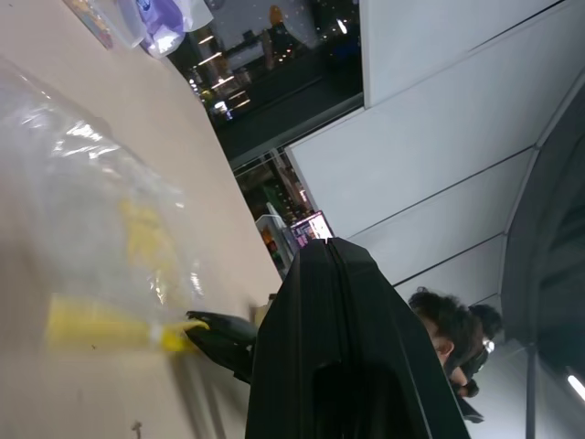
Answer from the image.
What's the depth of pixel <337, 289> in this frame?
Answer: around 7.2 cm
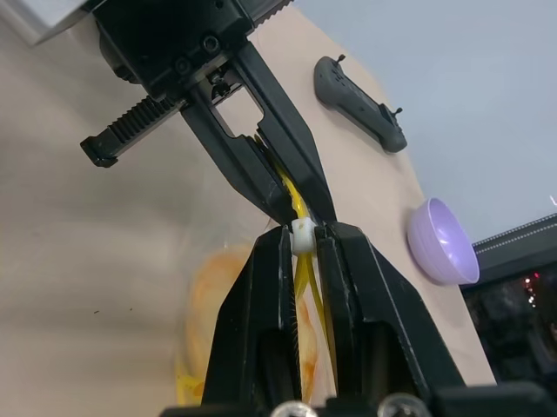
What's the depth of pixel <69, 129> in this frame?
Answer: around 20.9 cm
